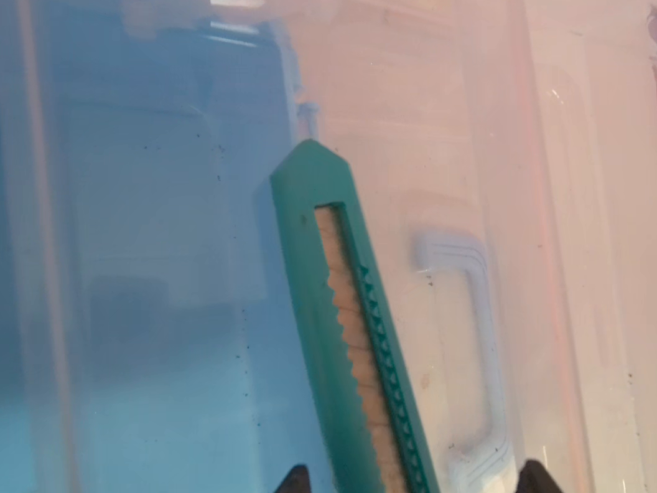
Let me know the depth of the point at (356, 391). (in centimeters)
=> 10.8 cm
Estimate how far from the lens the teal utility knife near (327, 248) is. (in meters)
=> 0.114 m
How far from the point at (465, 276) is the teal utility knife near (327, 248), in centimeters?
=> 14.3 cm
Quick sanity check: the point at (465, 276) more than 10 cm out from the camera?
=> Yes
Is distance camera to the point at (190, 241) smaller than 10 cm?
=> No
